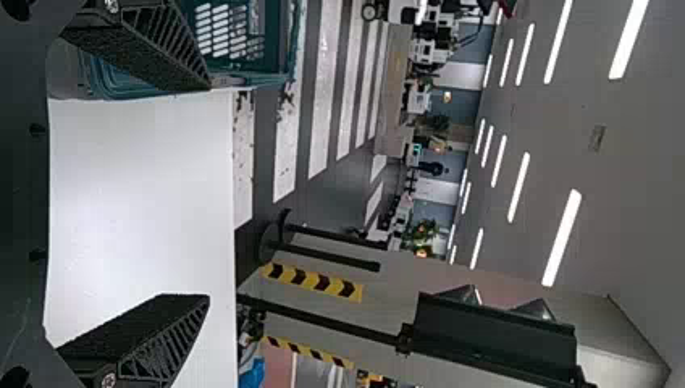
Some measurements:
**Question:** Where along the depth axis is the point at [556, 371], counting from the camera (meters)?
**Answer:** 1.57 meters

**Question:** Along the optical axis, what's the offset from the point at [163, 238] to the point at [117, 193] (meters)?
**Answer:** -0.09 meters

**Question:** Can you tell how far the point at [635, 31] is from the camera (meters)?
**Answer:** 3.17 meters

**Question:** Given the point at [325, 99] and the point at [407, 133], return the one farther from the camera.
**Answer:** the point at [407, 133]

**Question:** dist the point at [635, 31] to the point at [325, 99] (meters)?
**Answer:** 2.91 meters

